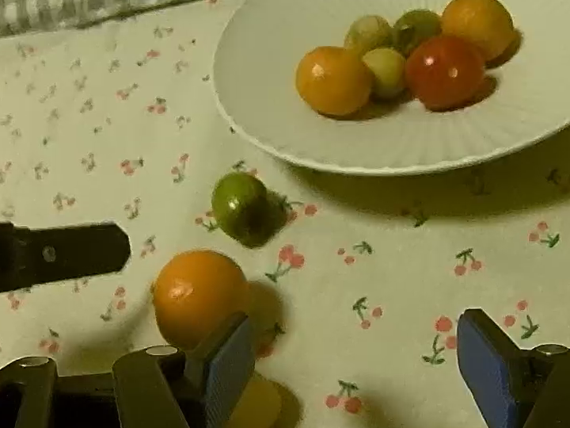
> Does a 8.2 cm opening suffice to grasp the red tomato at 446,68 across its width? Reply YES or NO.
YES
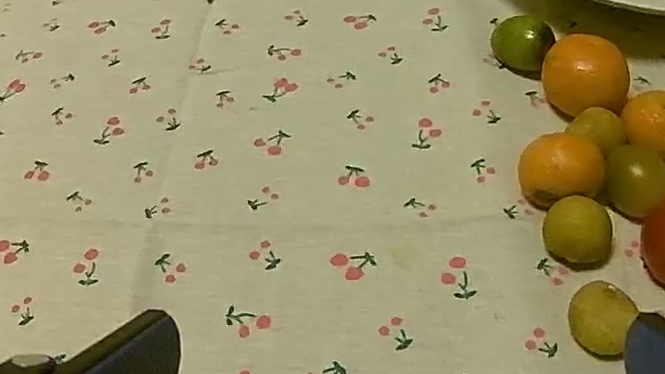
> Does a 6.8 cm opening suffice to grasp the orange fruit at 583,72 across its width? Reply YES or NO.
YES
